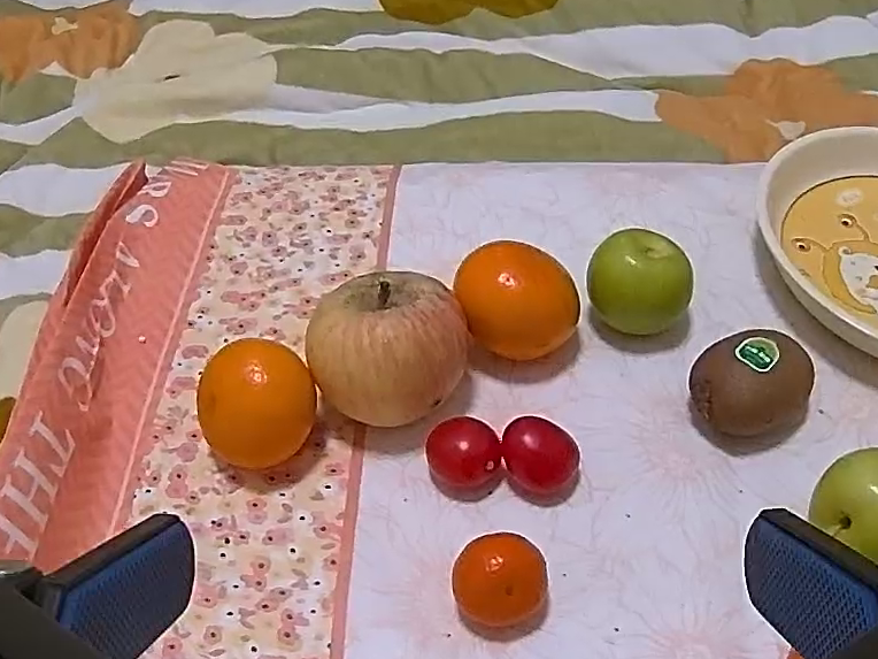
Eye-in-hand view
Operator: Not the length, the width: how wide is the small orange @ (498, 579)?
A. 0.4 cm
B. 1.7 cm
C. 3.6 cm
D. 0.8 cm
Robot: C
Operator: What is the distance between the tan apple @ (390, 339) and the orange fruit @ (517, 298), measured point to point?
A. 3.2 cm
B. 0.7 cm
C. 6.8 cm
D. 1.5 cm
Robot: C
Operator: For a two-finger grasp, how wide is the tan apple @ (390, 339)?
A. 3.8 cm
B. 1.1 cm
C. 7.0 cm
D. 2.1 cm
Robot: C
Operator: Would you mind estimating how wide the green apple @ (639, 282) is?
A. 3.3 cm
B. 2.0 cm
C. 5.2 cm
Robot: C
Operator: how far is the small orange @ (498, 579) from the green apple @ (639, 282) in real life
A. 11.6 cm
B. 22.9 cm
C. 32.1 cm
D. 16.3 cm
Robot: D
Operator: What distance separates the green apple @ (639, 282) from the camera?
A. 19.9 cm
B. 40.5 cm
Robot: B
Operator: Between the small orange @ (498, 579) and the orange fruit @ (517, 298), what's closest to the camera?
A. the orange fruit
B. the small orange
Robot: B
